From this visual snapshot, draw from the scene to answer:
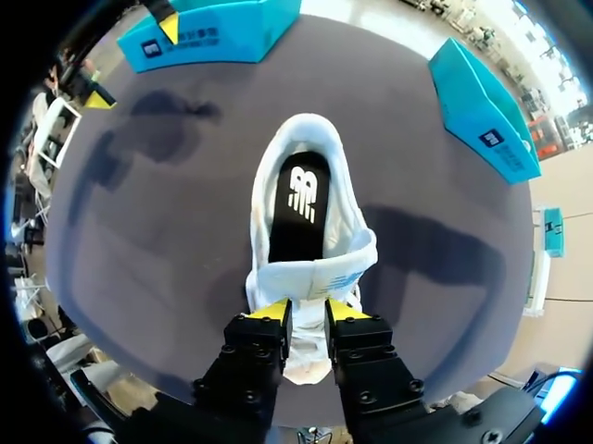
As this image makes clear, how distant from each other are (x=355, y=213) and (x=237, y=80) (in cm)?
31.1

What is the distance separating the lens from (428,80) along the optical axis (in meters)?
0.331

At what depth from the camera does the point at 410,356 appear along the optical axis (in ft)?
0.833

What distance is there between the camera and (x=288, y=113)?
0.851ft

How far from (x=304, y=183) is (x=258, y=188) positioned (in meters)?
0.062

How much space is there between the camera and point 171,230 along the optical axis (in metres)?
0.219

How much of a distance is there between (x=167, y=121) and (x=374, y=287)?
1.395ft

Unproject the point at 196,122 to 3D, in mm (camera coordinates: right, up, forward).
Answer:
(-177, 165, 236)

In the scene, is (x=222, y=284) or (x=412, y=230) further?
(x=412, y=230)

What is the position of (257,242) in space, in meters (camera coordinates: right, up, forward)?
(-0.041, -0.012, 0.149)

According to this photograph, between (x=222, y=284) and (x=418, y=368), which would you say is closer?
(x=222, y=284)

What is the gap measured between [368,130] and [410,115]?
0.122m

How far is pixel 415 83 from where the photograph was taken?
318mm

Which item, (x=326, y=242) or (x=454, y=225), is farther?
(x=454, y=225)

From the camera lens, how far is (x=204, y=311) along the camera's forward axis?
0.216 meters

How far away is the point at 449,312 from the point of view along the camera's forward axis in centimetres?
27.4

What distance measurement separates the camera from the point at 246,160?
243mm

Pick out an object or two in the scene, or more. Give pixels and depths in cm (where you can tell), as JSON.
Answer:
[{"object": "tongue", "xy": [310, 278]}, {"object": "black insole", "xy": [296, 208], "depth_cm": 20.3}]
